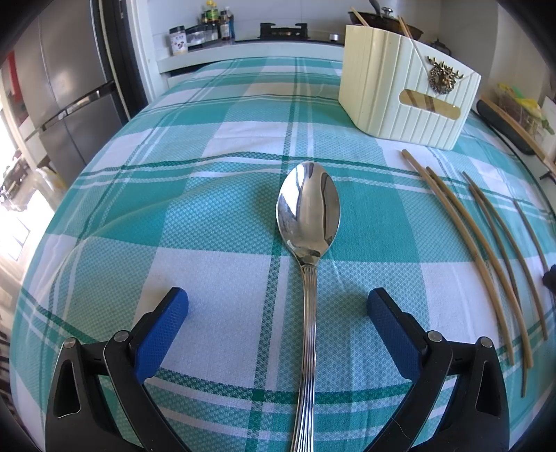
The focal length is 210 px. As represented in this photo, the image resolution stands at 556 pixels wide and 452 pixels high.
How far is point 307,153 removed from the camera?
0.18 m

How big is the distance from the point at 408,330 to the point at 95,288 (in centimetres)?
18.7

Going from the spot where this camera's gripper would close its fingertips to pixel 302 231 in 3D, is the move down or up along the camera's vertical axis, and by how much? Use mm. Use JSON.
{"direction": "up", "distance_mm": 34}

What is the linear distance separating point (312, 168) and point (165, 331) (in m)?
0.13

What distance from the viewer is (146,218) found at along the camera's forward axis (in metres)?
0.14

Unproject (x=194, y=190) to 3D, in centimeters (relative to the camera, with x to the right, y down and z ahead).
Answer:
(-6.5, -3.1, 16.0)

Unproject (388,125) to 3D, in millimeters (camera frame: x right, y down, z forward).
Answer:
(124, -116, 193)

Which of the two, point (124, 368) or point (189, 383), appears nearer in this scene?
point (124, 368)

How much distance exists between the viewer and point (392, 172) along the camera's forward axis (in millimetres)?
173

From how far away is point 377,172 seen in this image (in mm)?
172

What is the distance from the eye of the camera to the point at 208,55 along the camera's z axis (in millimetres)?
473

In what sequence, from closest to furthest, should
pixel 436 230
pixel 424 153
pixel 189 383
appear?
1. pixel 189 383
2. pixel 436 230
3. pixel 424 153

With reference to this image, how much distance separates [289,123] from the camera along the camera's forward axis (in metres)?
0.22

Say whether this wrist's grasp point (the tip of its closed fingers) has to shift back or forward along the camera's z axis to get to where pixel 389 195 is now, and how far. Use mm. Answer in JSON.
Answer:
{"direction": "forward", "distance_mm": 26}

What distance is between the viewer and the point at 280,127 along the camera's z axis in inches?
8.49

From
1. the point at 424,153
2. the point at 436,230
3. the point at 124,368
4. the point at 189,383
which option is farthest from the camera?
the point at 424,153

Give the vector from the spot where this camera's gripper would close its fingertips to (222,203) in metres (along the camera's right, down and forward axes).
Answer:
(-0.038, -0.054, 0.019)

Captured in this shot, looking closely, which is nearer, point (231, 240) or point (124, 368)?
point (124, 368)

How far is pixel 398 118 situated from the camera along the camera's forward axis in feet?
0.60

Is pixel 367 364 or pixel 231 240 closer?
pixel 367 364

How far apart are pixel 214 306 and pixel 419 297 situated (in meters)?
0.12

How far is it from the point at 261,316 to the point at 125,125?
373 millimetres

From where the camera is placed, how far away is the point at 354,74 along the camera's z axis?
0.634ft

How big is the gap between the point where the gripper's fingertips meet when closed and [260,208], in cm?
5.4

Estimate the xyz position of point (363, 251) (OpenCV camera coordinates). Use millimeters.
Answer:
(55, 13, 128)

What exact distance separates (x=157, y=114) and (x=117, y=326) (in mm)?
314

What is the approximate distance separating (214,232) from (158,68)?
2.395 ft
